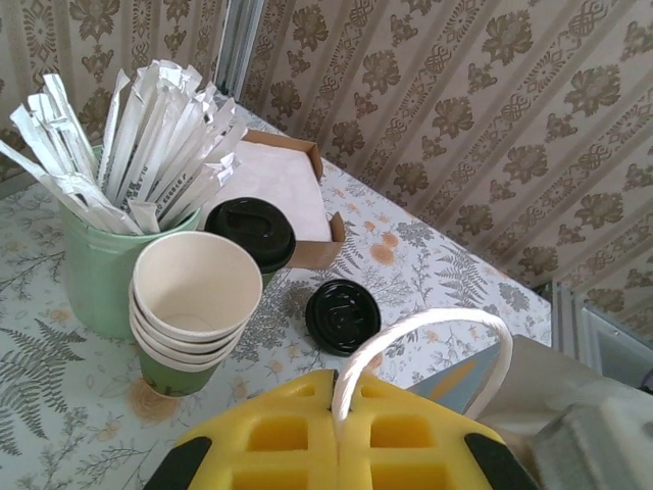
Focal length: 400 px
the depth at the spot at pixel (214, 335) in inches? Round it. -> ~10 inches
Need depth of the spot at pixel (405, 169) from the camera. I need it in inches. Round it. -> ~29 inches
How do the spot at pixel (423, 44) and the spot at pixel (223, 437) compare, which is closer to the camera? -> The spot at pixel (223, 437)
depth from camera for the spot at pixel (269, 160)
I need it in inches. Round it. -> ~23 inches
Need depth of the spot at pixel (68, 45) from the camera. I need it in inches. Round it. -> ~17 inches
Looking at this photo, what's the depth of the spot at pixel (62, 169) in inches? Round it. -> ~10 inches
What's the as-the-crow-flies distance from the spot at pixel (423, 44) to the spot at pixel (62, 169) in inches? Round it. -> ~21 inches
